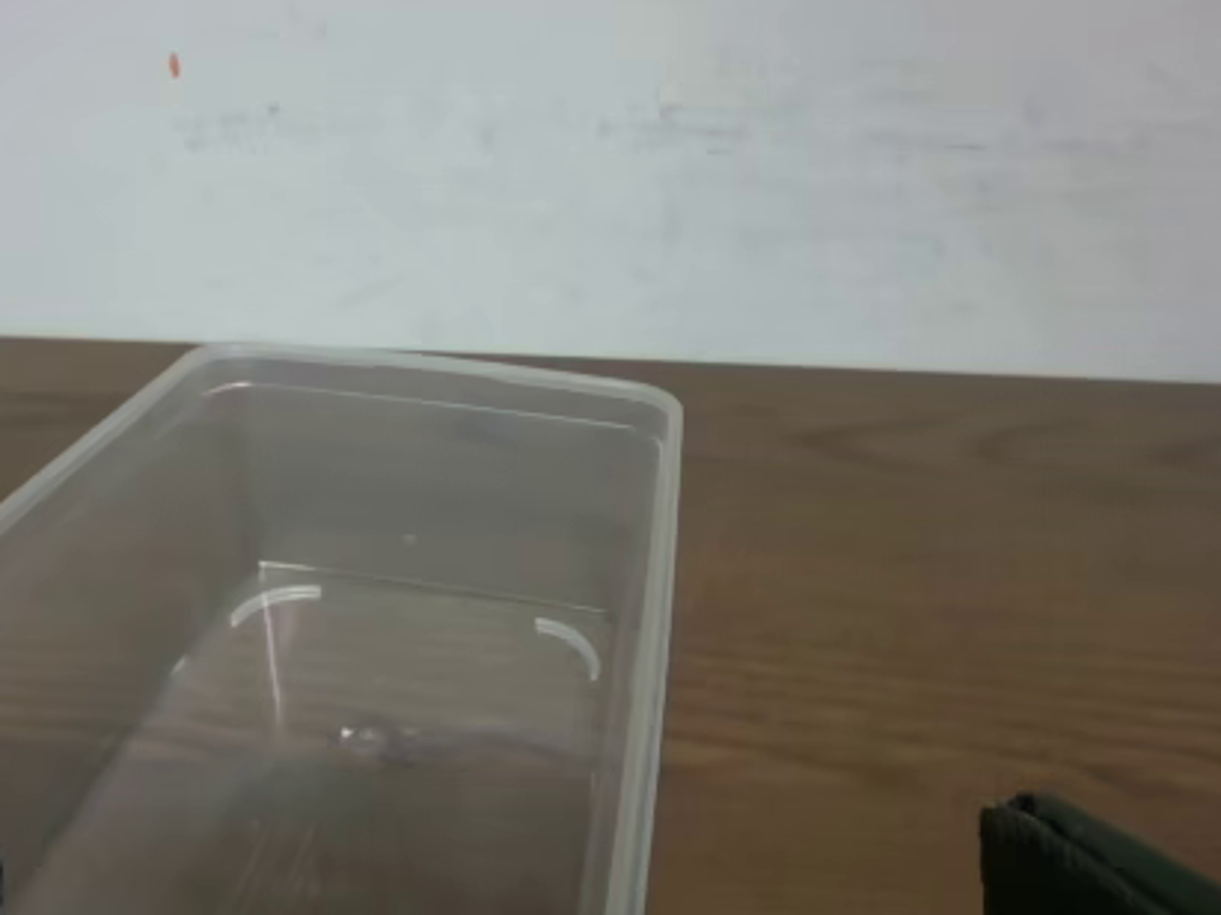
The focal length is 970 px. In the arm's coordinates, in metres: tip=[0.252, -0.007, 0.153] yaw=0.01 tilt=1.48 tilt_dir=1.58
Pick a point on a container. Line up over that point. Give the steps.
Container: pixel (268, 666)
Going straight down, the gripper lands: below the picture
Offset right in the picture: about -0.090 m
Offset up in the picture: about 0.214 m
Picture right, in the arm's axes = (cos(yaw), sin(yaw)) = (cos(0.01), sin(0.01)) = (1.000, 0.010)
Picture up, in the arm's axes = (-sin(yaw), cos(yaw)) = (-0.010, 1.000)
Move = offset right * picture right + offset up * picture up = -0.090 * (1.000, 0.010) + 0.214 * (-0.010, 1.000) = (-0.092, 0.213) m
Goal = tip + move = (0.252, -0.007) + (-0.092, 0.213) = (0.160, 0.206) m
Length of the move = sqrt((-0.092)^2 + 0.213^2) = 0.232 m
Lined up already (within 0.02 m)? 0.232 >= 0.02, so no
